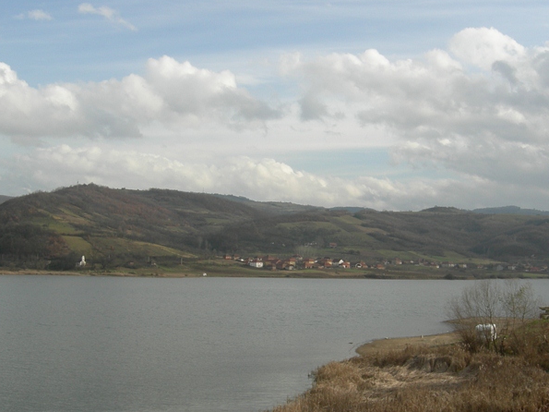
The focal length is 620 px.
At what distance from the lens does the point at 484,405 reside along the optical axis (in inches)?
724

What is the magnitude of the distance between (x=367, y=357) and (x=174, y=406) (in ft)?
42.5

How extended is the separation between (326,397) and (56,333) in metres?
32.0

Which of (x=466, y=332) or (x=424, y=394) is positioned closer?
(x=424, y=394)

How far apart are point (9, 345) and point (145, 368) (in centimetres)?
1277

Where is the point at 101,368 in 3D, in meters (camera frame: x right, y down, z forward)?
(-9.15, 8.61, 32.90)

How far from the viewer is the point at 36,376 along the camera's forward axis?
30.3 metres

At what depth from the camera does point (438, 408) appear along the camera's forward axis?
18.3 meters

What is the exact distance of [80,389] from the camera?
90.0 feet

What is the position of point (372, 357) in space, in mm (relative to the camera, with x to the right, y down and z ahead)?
(5248, 8109, 33296)

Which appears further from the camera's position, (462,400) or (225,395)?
(225,395)

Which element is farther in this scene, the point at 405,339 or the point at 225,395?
the point at 405,339

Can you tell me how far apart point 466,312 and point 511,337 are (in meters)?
7.11

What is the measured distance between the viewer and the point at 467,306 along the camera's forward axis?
35647 millimetres

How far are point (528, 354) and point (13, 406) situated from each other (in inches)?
840

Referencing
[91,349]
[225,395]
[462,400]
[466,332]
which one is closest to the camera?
[462,400]

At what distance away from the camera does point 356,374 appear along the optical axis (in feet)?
94.0

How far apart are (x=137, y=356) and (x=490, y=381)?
22.5 meters

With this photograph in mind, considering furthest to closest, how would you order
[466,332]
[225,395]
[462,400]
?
1. [466,332]
2. [225,395]
3. [462,400]

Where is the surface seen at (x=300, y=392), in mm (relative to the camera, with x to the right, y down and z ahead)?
(1123, 8088, 26917)

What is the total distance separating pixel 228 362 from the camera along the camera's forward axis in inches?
1401

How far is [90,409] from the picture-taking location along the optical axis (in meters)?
23.7

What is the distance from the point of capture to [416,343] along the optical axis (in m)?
41.1
